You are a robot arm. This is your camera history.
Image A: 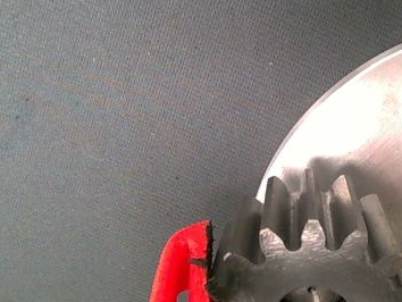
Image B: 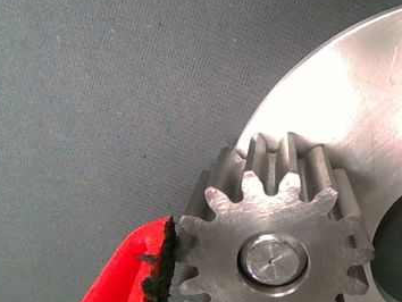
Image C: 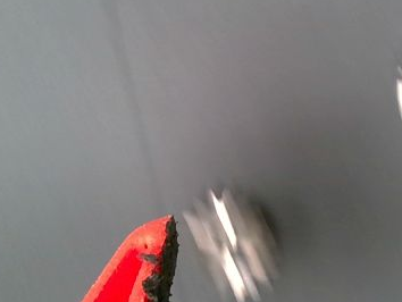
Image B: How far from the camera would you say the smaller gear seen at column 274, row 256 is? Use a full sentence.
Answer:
Along the camera's viewing axis, the smaller gear seen at column 274, row 256 is 8.8 cm out.
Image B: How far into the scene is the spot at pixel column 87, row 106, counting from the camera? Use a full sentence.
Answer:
From the look of it, the spot at pixel column 87, row 106 is 12.7 cm from the camera.
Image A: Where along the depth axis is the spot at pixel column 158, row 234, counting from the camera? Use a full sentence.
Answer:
Along the camera's viewing axis, the spot at pixel column 158, row 234 is 13.6 cm out.
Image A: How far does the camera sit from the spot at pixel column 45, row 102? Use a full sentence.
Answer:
The camera's distance to the spot at pixel column 45, row 102 comes out to 12.8 cm.
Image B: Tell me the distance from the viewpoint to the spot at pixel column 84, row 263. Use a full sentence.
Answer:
The distance between the lens and the spot at pixel column 84, row 263 is 14.5 cm.
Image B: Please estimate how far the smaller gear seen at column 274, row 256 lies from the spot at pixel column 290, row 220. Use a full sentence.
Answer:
The straight-line distance between the smaller gear seen at column 274, row 256 and the spot at pixel column 290, row 220 is 0.9 cm.
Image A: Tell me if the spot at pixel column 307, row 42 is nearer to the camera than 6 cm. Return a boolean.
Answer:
false
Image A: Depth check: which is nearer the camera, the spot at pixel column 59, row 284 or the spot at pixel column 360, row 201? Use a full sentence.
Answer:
The nearer to the camera, of the spot at pixel column 59, row 284 and the spot at pixel column 360, row 201, is the spot at pixel column 360, row 201.
